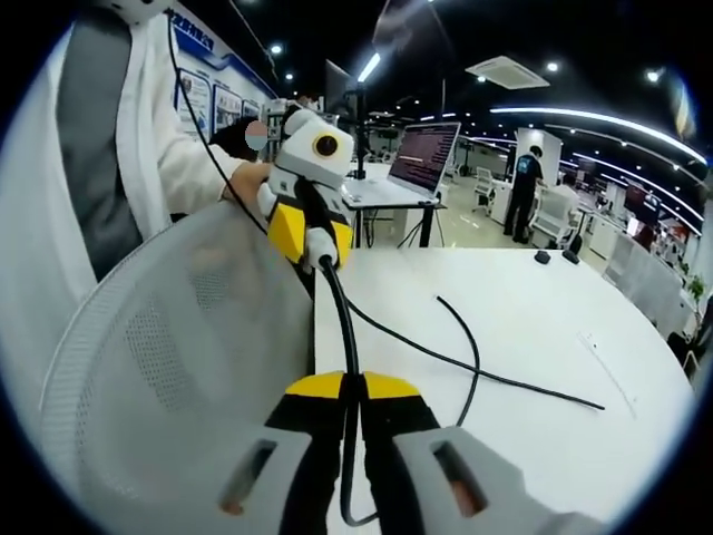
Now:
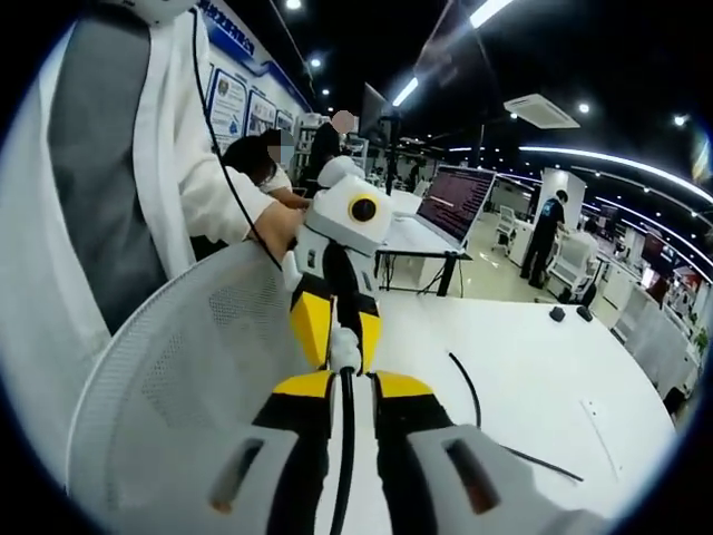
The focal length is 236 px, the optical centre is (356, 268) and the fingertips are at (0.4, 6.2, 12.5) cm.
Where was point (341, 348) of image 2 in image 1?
[317, 242]
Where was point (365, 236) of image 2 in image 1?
[330, 170]
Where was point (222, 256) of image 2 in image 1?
[198, 216]
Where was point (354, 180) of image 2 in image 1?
[316, 122]
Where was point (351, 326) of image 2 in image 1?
[324, 228]
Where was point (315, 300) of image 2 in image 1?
[290, 209]
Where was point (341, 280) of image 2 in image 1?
[312, 201]
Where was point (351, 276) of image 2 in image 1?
[320, 200]
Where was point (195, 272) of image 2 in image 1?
[172, 230]
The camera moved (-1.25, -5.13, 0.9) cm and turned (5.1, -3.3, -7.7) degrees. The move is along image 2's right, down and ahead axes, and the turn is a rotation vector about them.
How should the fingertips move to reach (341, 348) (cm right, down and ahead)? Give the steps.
Match in image 1: (317, 242)
Lens distortion: small
With the camera's turn undone = (317, 242) rotated by (-5.1, 3.3, 7.7) degrees = (333, 259)
Parallax in y = 259 - 348 = -89 px
Pixels from centre = 259 - 268 = -9 px
Depth = (focal length * move down - pixels from centre * move ahead) / parallax = (236 * (-5.13) - (-9) * 0.9) / (-89) = (-1210.68 - (-8.1)) / (-89) = -1202.58 / (-89) = 13.5 cm
Right of the camera = (x - centre x) * depth / focal length = (341 - 356) * 13.5 / 236 = -0.9 cm
Down from the camera = (y - centre y) * depth / focal length = (348 - 268) * 13.5 / 236 = 4.6 cm
Offset = (right, down, depth) - fingertips = (-0.9, 4.6, 13.5) - (0.4, 6.2, 12.5) = (-1.3, -1.6, 1.0) cm
Is that point where the fingertips would close? maybe
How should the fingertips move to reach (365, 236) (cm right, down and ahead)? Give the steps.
Match in image 1: (330, 170)
Lens distortion: too large to triangulate
Depth: about 21.1 cm
Right of the camera = (x - centre x) * depth / focal length = (365 - 356) * 21.1 / 236 = 0.8 cm
Down from the camera = (y - centre y) * depth / focal length = (236 - 268) * 21.1 / 236 = -2.9 cm
Offset = (right, down, depth) - fingertips = (0.8, -2.9, 21.1) - (0.4, 6.2, 12.5) = (0.4, -9.1, 8.6) cm
Is that point where the fingertips would close? no
